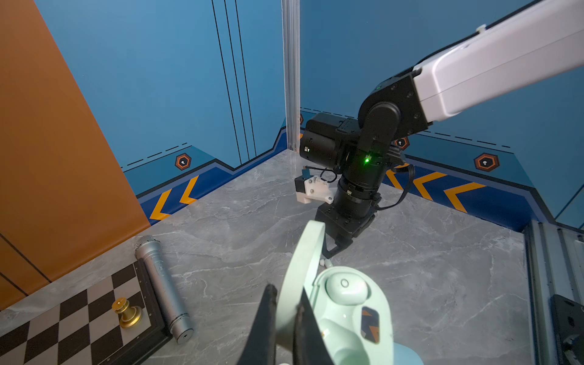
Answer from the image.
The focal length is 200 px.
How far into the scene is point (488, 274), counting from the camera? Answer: Somewhere near 38.8 centimeters.
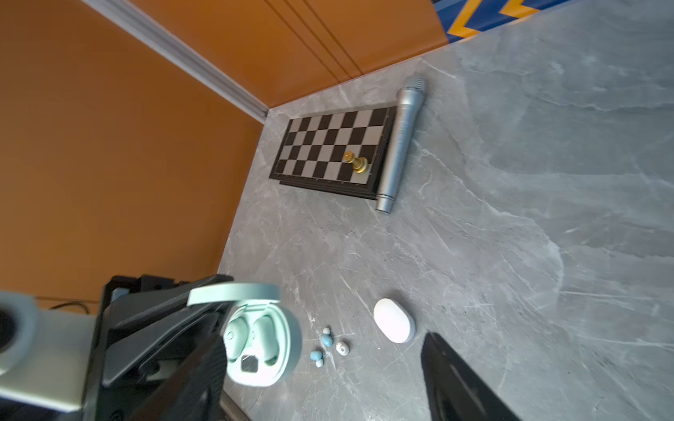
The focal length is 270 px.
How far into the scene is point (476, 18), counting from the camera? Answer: Somewhere near 46.0 centimeters.
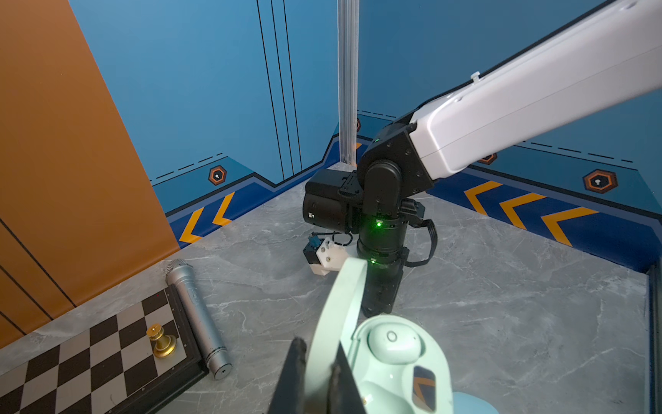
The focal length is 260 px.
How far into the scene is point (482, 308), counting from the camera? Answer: Somewhere near 43.5 centimeters.
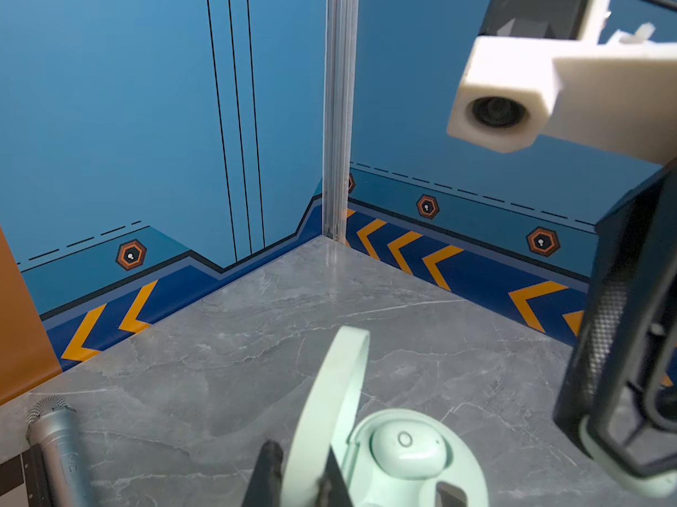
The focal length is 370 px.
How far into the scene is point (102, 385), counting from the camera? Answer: Somewhere near 46.2 centimeters.
